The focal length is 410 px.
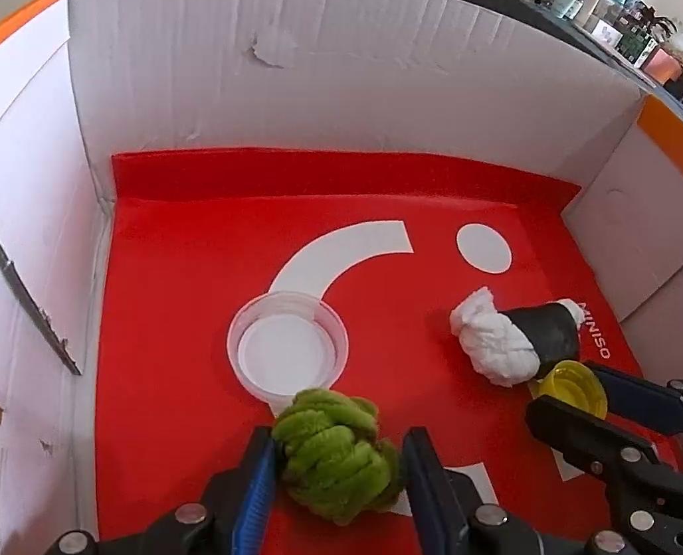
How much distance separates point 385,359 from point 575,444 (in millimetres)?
77

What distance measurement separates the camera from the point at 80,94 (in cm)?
12.3

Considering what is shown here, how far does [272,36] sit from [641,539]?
19.5cm

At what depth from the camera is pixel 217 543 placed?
6.5 centimetres

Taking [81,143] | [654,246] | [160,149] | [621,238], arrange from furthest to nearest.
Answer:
[621,238]
[654,246]
[160,149]
[81,143]

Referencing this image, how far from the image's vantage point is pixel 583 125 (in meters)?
0.186

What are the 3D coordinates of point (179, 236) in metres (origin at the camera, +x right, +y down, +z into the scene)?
(-0.069, -0.019, 0.166)

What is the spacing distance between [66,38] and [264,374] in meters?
0.143

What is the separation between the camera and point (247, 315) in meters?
0.149

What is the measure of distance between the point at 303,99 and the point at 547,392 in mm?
154

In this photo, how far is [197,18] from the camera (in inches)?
4.71

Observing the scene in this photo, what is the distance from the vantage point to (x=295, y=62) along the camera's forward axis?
14.5cm

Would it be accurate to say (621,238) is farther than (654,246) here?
Yes

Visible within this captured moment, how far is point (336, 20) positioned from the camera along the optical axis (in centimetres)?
13.5

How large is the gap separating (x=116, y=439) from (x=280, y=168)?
130 millimetres

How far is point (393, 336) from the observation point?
0.159m

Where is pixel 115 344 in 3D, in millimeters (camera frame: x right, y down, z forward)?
(-83, 22, 132)

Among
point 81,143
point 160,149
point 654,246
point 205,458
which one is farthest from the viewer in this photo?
point 654,246

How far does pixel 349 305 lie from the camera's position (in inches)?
6.45

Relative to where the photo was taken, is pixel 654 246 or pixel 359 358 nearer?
pixel 359 358

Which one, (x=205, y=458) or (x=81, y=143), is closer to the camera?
(x=205, y=458)

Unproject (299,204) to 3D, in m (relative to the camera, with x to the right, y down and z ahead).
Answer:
(-0.020, -0.035, 0.191)

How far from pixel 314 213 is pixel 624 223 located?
17.7 cm
